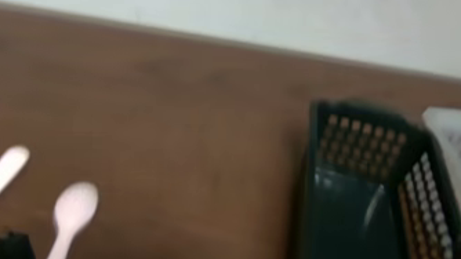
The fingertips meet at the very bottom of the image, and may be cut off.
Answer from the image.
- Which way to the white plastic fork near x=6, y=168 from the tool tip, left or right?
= left
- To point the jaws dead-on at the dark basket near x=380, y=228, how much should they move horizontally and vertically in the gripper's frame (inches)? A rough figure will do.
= right: 6 and down: 9
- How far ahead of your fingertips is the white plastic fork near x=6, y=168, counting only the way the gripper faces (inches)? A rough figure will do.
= 10
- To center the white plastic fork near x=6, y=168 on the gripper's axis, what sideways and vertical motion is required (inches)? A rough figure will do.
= left: 8 and down: 6
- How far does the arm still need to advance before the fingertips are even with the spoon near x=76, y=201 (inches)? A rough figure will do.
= 9
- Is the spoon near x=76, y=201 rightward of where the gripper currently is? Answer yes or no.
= no
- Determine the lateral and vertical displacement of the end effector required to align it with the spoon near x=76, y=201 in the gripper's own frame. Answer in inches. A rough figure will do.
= left: 5 and down: 7
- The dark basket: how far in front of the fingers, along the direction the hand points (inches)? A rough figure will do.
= 10
